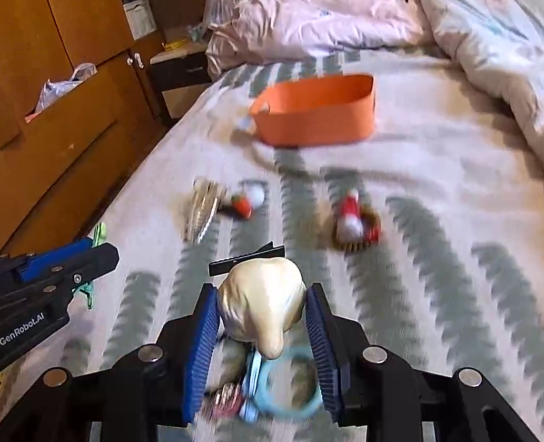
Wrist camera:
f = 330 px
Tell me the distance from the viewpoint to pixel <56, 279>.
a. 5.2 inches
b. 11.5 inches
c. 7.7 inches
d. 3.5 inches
a
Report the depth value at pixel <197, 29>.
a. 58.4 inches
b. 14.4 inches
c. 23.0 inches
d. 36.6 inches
a
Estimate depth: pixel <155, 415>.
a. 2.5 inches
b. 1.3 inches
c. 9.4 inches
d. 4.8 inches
a
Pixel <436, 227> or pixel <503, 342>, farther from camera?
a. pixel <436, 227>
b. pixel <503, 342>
a
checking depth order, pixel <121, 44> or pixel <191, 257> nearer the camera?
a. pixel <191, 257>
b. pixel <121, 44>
a
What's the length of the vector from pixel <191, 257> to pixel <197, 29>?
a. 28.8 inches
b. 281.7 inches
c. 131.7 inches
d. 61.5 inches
d
